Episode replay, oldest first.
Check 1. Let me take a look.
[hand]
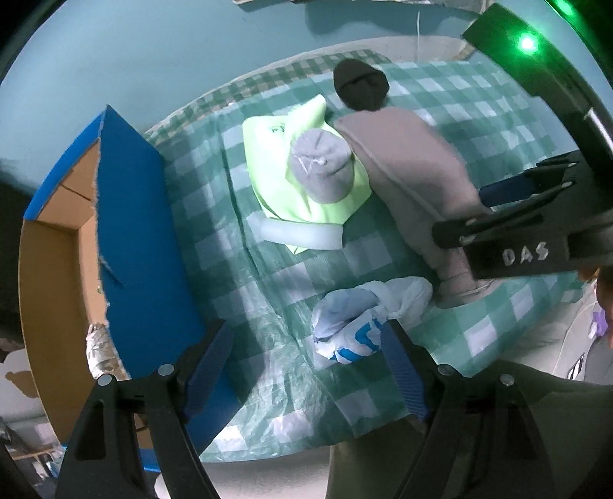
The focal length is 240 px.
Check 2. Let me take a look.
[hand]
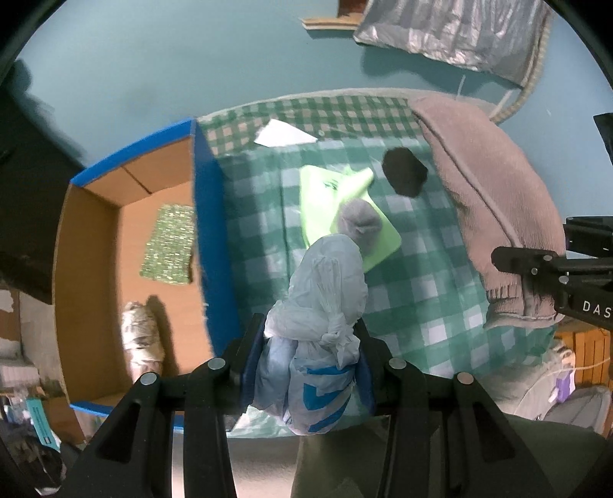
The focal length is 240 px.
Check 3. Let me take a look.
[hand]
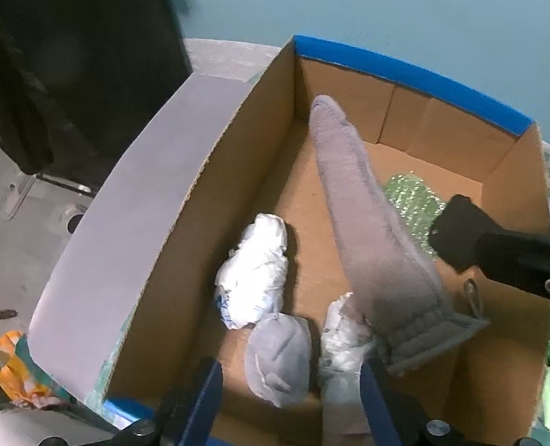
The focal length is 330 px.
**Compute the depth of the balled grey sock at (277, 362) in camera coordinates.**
~19.5 centimetres

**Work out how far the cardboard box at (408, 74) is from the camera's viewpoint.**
~24.1 centimetres

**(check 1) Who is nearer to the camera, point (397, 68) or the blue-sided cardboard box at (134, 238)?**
the blue-sided cardboard box at (134, 238)

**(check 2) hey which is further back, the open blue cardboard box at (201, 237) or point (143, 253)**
point (143, 253)

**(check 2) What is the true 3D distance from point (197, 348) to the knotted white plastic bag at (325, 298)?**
~22.8 centimetres

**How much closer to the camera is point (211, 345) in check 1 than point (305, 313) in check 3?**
17.1 centimetres

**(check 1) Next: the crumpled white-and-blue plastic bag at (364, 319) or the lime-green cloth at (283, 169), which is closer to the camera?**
the crumpled white-and-blue plastic bag

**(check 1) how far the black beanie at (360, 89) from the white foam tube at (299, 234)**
~16.3 centimetres

